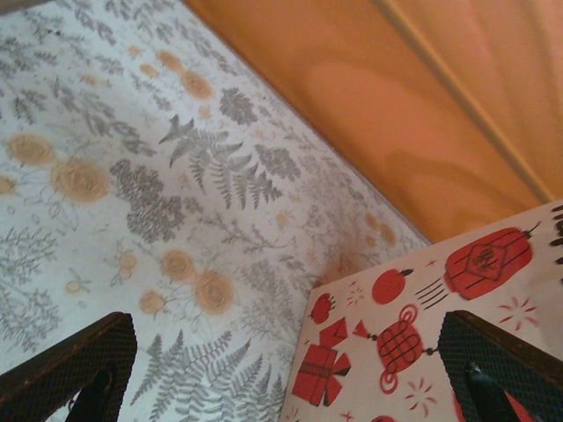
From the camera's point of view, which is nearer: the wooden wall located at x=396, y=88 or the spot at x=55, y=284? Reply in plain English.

Of the spot at x=55, y=284 and the wooden wall located at x=396, y=88, the one nearer the lens is the spot at x=55, y=284.

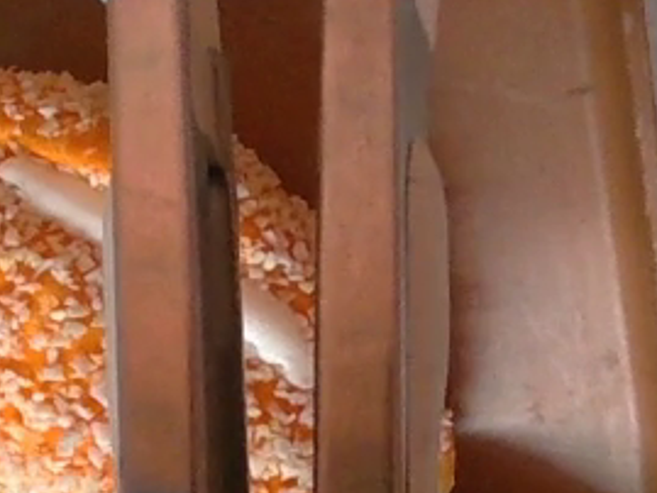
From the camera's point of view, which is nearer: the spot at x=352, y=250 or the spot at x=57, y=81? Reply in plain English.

Of the spot at x=57, y=81 and the spot at x=352, y=250, the one nearer the lens is the spot at x=352, y=250.

